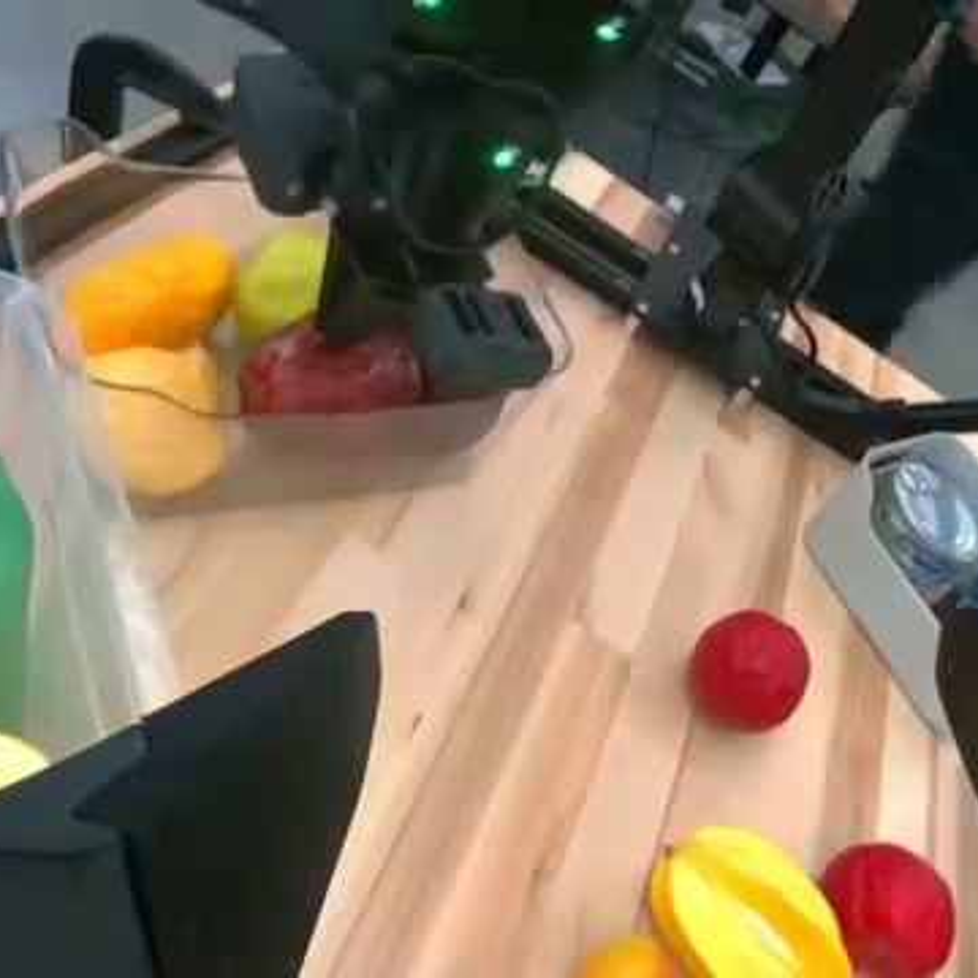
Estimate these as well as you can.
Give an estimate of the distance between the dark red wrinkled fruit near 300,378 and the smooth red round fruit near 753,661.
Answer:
Approx. 28.1 centimeters
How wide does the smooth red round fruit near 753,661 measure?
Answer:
Approx. 6.4 centimeters
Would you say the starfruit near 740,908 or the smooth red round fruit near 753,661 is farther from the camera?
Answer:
The smooth red round fruit
